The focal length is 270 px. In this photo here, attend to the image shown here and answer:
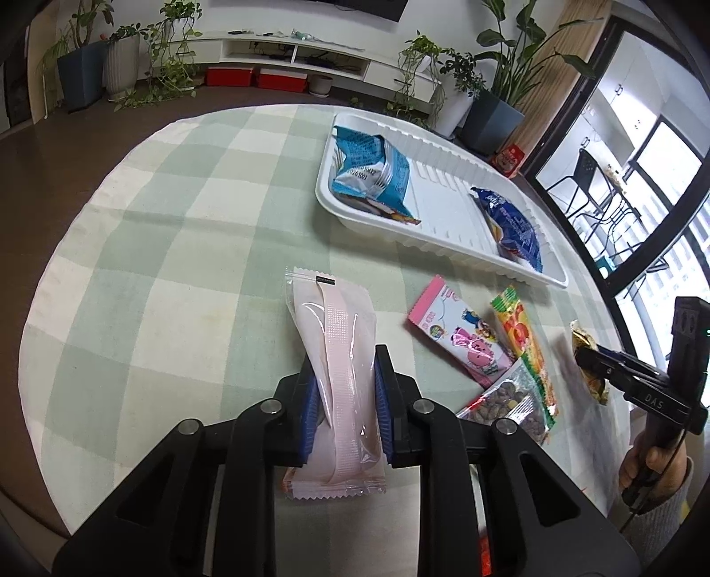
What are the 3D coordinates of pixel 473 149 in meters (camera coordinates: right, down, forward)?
(1.130, -1.189, 2.050)

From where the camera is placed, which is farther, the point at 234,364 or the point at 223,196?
the point at 223,196

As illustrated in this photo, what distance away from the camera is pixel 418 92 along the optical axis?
1696 millimetres

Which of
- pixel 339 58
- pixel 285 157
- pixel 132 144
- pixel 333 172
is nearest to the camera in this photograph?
pixel 333 172

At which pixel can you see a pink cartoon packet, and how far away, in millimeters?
[457,329], 178 millimeters

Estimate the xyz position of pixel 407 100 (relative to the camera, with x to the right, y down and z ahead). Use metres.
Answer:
(0.475, -1.441, 1.778)

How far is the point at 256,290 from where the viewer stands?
0.164 metres

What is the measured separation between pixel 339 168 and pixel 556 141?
3.017 metres

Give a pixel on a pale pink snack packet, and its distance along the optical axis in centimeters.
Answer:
(337, 355), 10.8 centimeters

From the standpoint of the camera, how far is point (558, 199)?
2151 millimetres

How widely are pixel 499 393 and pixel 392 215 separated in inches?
6.56

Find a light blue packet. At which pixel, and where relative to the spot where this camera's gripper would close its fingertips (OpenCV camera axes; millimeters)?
[373,173], offset (21, -120, 73)

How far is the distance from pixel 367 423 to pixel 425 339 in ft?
0.325

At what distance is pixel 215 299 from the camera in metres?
0.151

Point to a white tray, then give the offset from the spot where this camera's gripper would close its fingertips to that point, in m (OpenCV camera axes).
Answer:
(444, 200), offset (0.117, -0.133, 0.173)

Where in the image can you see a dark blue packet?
[515, 227]

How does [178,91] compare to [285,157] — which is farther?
[178,91]

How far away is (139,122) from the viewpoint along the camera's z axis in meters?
1.034

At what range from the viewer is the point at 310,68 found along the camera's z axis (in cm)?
142.9

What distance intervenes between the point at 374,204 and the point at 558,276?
240mm

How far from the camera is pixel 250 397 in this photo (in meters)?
0.127

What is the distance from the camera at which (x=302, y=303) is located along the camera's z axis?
119 mm

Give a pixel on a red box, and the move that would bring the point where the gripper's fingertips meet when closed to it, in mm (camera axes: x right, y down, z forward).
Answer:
(510,158), offset (1443, -1125, 1776)
